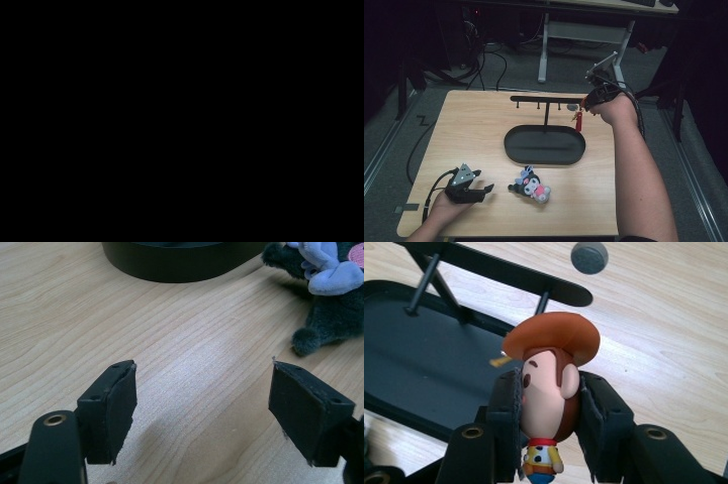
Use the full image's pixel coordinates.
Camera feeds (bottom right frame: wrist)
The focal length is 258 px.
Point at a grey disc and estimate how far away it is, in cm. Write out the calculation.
Pixel: (590, 256)
Edges: (571, 258), (607, 258)
Size in the image = 607 - 571 = 36 px
True size ≈ 4.6 cm
Distance from the camera = focal length * true size / size in the image = 258 * 4.6 / 36 = 33.0 cm
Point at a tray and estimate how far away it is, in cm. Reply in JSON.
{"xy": [365, 353], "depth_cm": 32.5}
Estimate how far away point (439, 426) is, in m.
0.318
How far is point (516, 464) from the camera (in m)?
0.082
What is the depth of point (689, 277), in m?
0.336
